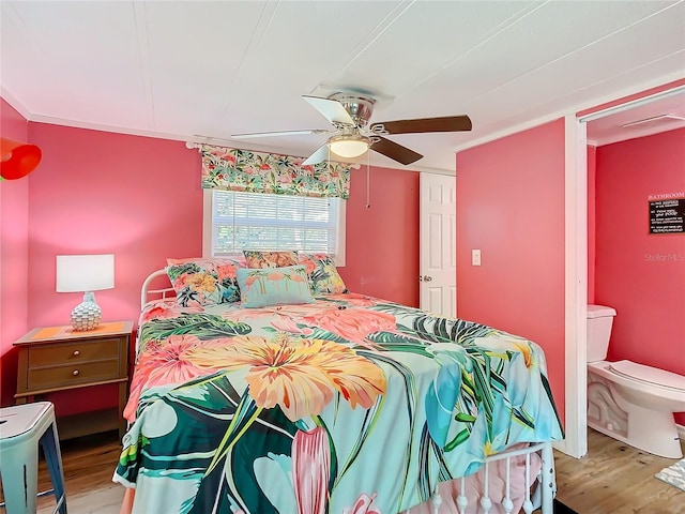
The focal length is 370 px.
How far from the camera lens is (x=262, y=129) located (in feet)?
9.35

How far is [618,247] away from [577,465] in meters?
1.73

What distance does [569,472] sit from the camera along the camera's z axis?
216 cm

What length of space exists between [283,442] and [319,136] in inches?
97.6

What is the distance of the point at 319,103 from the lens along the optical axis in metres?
1.74

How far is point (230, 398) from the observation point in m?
1.08

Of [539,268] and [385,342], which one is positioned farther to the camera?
[539,268]

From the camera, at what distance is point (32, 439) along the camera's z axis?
1332 millimetres

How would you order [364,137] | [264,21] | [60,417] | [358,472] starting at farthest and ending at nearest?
[60,417] → [364,137] → [264,21] → [358,472]

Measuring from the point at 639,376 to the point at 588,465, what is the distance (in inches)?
27.6

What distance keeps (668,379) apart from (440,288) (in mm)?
2020

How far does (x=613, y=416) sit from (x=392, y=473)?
2.25 meters

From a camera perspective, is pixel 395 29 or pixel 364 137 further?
pixel 364 137

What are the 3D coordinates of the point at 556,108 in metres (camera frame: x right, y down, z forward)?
(1.41, -0.98, 2.43)

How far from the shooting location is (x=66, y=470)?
2080mm

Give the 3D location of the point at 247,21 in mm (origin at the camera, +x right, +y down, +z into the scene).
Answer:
(-388, -961, 1499)

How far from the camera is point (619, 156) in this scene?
2.98m

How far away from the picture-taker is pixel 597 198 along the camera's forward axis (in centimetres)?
312

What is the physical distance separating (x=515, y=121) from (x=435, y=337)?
1884mm

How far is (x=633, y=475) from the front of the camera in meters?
2.11

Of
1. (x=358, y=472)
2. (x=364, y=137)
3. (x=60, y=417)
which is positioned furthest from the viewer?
(x=60, y=417)

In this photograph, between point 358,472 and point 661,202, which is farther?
point 661,202

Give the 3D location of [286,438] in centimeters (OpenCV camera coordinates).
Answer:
(-17, 54, 109)
